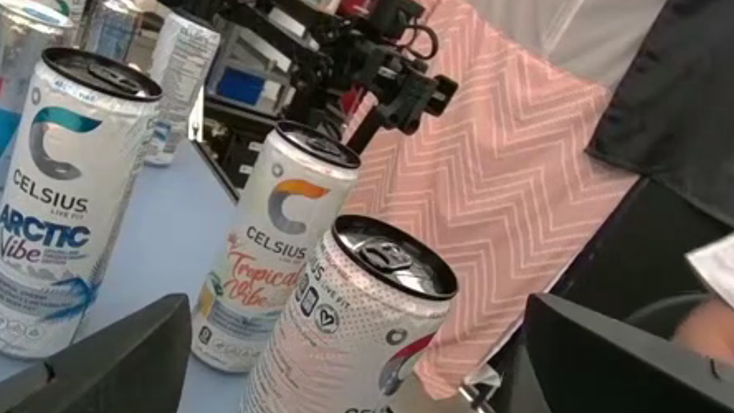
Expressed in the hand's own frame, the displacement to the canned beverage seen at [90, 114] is 106 millimetres left, 22 millimetres up and 136 millimetres forward.
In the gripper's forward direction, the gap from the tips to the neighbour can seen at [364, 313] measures 72 millimetres.
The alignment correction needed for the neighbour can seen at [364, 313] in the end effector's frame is 9 millimetres right and 39 millimetres down.
